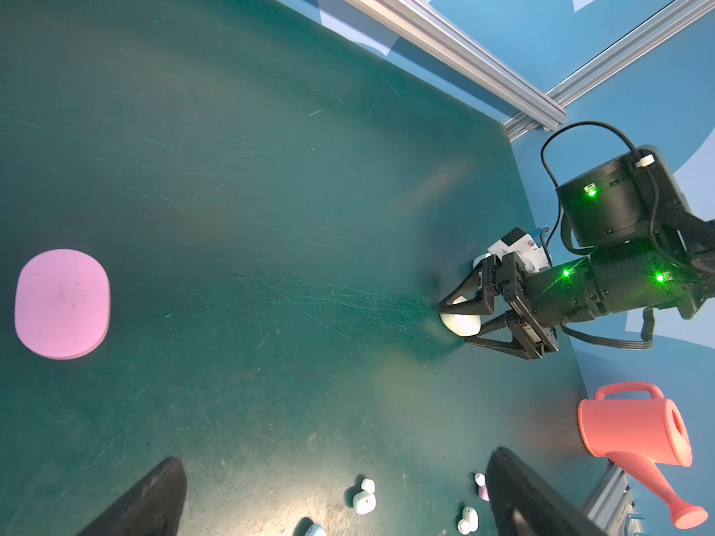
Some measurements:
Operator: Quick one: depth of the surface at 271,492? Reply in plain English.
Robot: In this image, the depth of the surface at 271,492 is roughly 0.214 meters.
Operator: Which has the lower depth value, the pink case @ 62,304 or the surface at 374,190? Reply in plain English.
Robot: For the pink case @ 62,304 versus the surface at 374,190, closer to the camera is the pink case @ 62,304.
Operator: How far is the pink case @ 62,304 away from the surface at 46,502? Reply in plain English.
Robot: The pink case @ 62,304 and the surface at 46,502 are 0.102 meters apart.
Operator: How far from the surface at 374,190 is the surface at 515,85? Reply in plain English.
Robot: From the surface at 515,85 to the surface at 374,190 it is 0.353 meters.
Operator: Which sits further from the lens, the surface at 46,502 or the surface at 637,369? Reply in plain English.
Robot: Of the surface at 637,369 and the surface at 46,502, the one sitting further away is the surface at 637,369.
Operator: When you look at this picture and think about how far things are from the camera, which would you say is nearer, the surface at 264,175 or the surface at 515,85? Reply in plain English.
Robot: Of the surface at 264,175 and the surface at 515,85, nearest the camera position is the surface at 264,175.
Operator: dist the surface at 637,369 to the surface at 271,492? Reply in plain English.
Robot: The surface at 637,369 and the surface at 271,492 are 0.683 meters apart.
